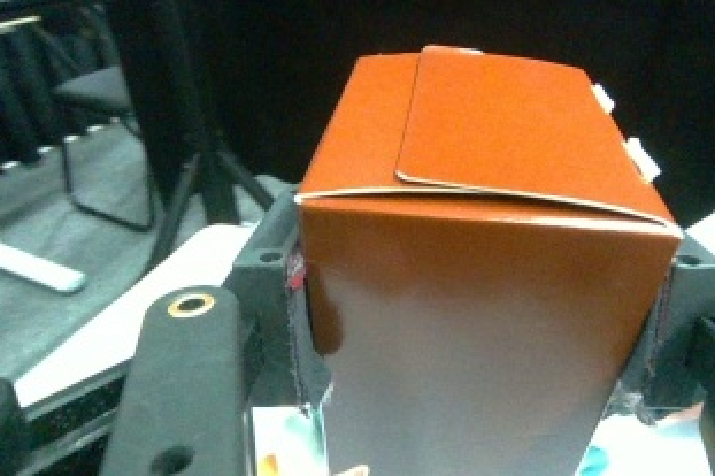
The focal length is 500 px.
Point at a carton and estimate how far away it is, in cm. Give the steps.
Pixel: (493, 233)
Edges: (306, 262), (670, 262)
Size in pixels = 670 - 306 = 364 px
True size: about 5.5 cm
Depth = focal length * true size / size in pixels = 500 * 5.5 / 364 = 7.6 cm
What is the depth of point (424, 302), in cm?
8.0
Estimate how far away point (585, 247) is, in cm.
7.3
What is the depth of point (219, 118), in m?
1.469
